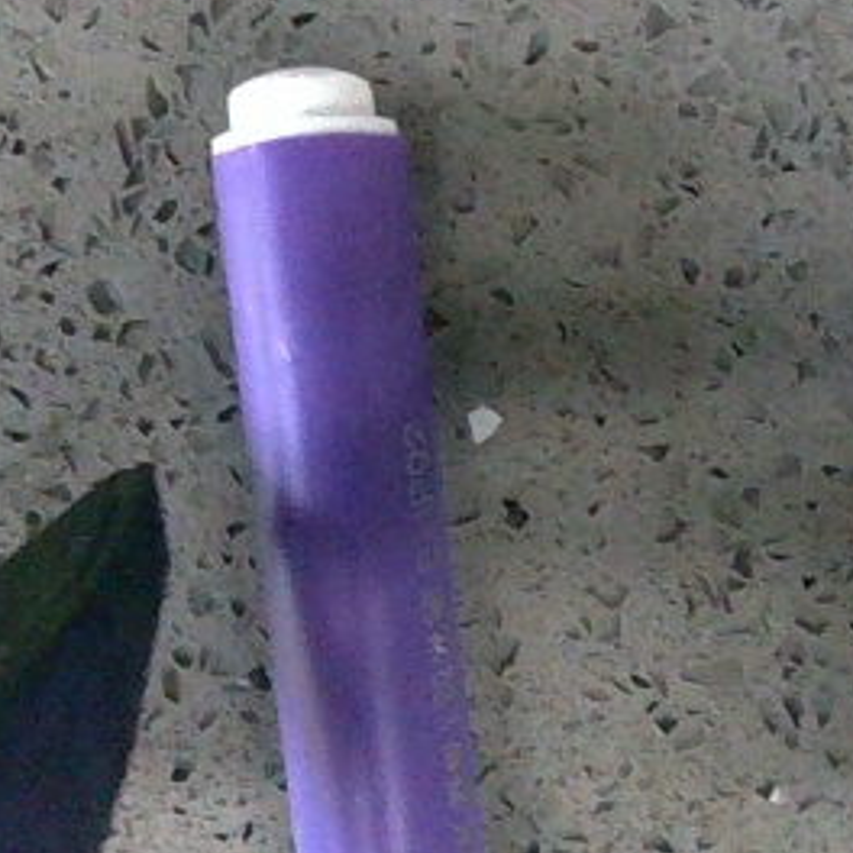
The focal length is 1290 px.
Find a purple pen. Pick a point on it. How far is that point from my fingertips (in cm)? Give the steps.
Where the fingertips would meet: pixel (597, 523), depth ≈ 10.2 cm
Purple pen: pixel (315, 201), depth ≈ 10.3 cm
Forward = object depth - fingertip depth = 10.3 - 10.2 = 0.1 cm
Right of the fingertips ≈ -2.2 cm
Down from the fingertips ≈ -2.5 cm
Total distance = √(forward² + right² + down²) = √(0.1² + (-2.2)² + (-2.5)²) = 3.3 cm
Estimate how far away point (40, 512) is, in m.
0.115
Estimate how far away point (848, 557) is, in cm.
11.5
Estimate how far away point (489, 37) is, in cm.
11.7
